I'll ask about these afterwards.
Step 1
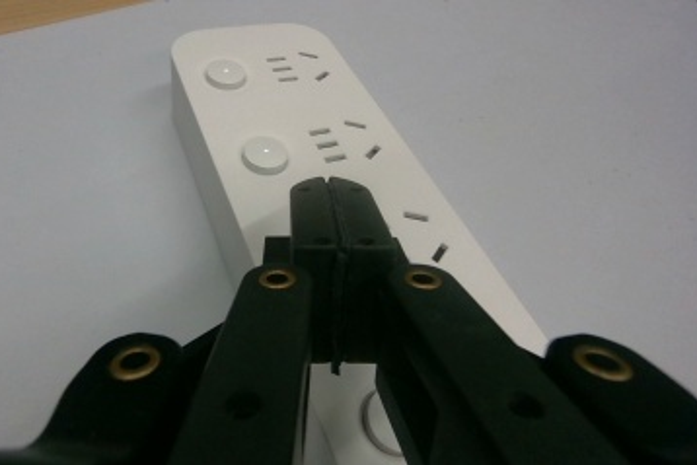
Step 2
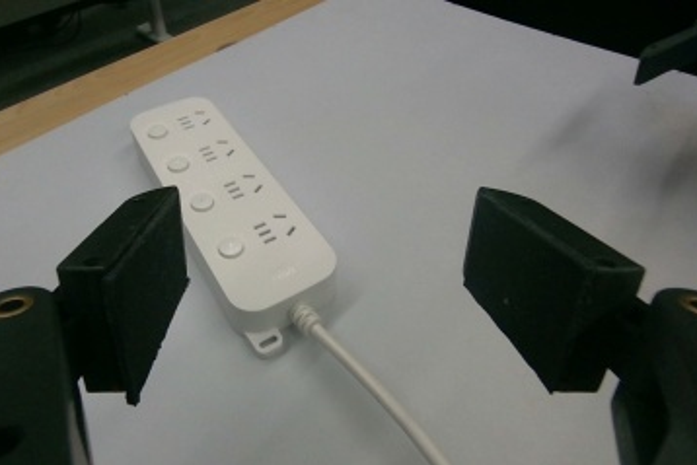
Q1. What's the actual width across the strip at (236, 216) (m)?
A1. 0.066 metres.

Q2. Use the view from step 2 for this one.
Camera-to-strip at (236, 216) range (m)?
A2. 0.264 metres.

